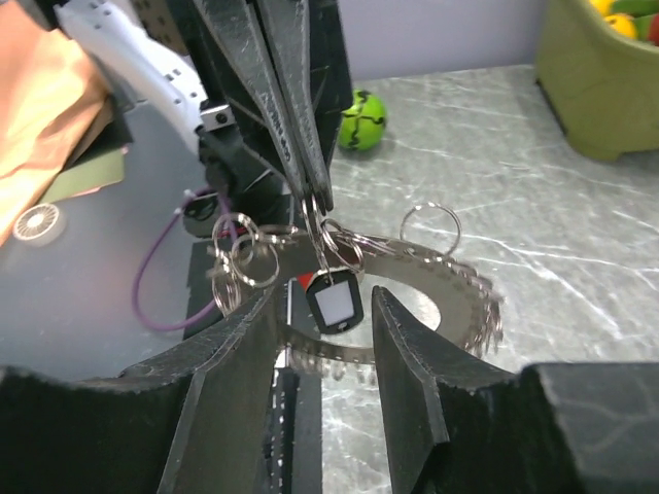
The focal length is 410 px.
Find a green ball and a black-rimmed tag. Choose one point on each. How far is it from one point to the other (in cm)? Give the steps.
Green ball: pixel (365, 118), depth ≈ 53.2 cm
Black-rimmed tag: pixel (333, 293), depth ≈ 15.7 cm
Offset across the image ≈ 18.9 cm
Depth offset = 53.2 - 15.7 = 37.5 cm
Distance = √(offset across the image² + depth offset²) = √(18.9² + 37.5²) = 42.0 cm
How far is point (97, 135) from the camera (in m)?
0.664
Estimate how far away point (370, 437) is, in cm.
38.5
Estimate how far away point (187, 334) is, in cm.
45.8
